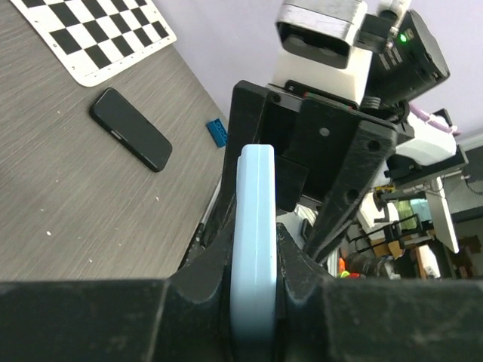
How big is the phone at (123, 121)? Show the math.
Actual size: about 14.8 cm
Opposite edges: (98, 99), (167, 160)
Size in the image = sqrt((167 - 98)^2 + (160 - 99)^2) = 92 px
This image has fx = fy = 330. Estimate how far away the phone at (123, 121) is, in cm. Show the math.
Depth = focal length * actual size / size in the image = 330 * 14.8 / 92 = 53.1 cm
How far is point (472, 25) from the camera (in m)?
0.654
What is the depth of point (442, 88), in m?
0.742
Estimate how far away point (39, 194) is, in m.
0.398
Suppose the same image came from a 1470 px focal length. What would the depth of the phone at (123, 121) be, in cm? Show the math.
Depth = focal length * actual size / size in the image = 1470 * 14.8 / 92 = 236.5 cm
